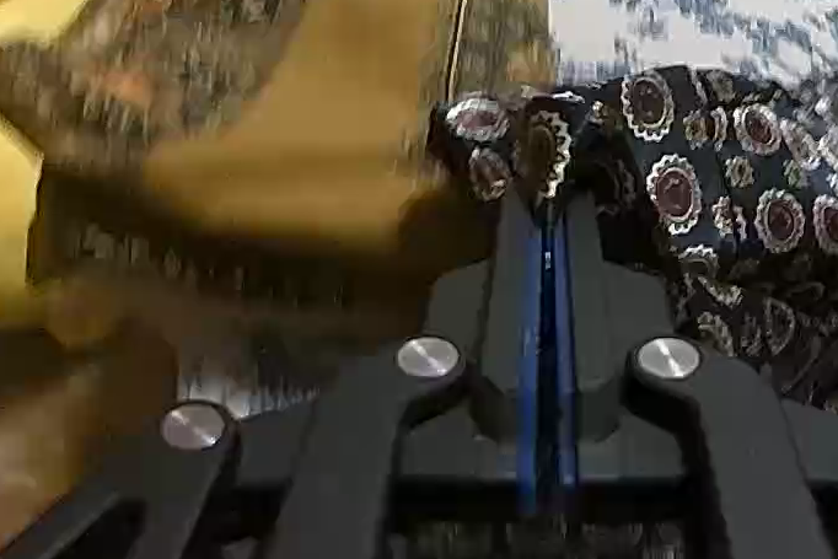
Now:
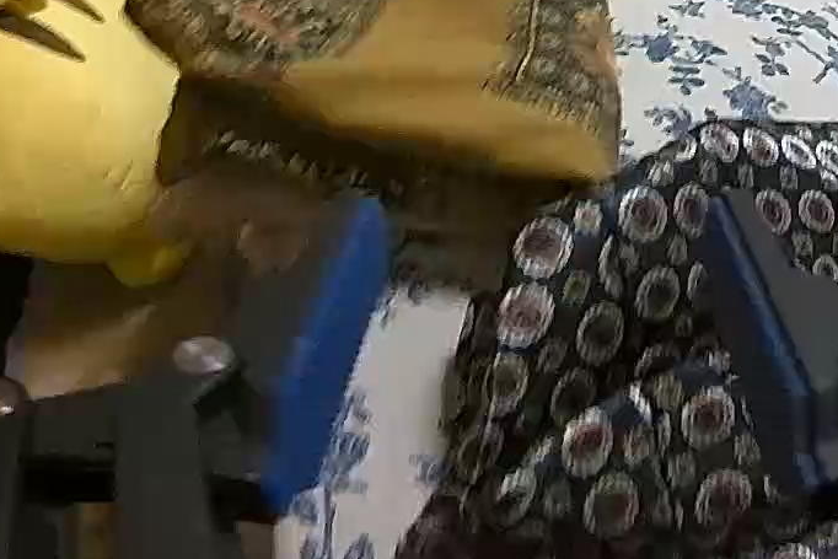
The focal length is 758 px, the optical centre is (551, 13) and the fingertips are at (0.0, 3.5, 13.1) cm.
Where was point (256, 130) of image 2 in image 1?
[126, 225]
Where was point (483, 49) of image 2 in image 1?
[389, 114]
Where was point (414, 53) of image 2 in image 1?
[305, 126]
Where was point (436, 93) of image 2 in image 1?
[330, 176]
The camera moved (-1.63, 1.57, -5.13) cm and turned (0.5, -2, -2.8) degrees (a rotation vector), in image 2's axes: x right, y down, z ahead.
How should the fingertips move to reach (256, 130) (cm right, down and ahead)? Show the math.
In image 1: (126, 225)
Lens distortion: too large to triangulate
Depth by eye ≈ 22.9 cm
Right of the camera ≈ -9.5 cm
Down from the camera ≈ 3.8 cm
From the fingertips = (right, down, depth) - fingertips = (-9.5, 3.8, 22.9) - (0.0, 3.5, 13.1) = (-9.5, 0.3, 9.8) cm
Would the fingertips close on that exact spot? no
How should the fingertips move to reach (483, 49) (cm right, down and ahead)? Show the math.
In image 1: (389, 114)
Lens distortion: small
Without the rotation = (389, 114) rotated by (-0.5, 2, 2.8) degrees = (411, 113)
Shift in x = 411 - 483 = -72 px
Pixels from centre = 411 - 551 = -140 px
Depth = (focal length × move right - pixels from centre × move ahead) / shift = (758 × (-1.63) - (-140) × (-5.13)) / (-72) = (-1235.54 - 718.2) / (-72) = -1953.74 / (-72) = 27.1 cm
Right of the camera = (x - centre x) × depth / focal length = (483 - 551) × 27.1 / 758 = -2.4 cm
Down from the camera = (y - centre y) × depth / focal length = (49 - 13) × 27.1 / 758 = 1.3 cm
From the fingertips = (right, down, depth) - fingertips = (-2.4, 1.3, 27.1) - (0.0, 3.5, 13.1) = (-2.4, -2.2, 14.0) cm
Would the fingertips close on that exact spot? no
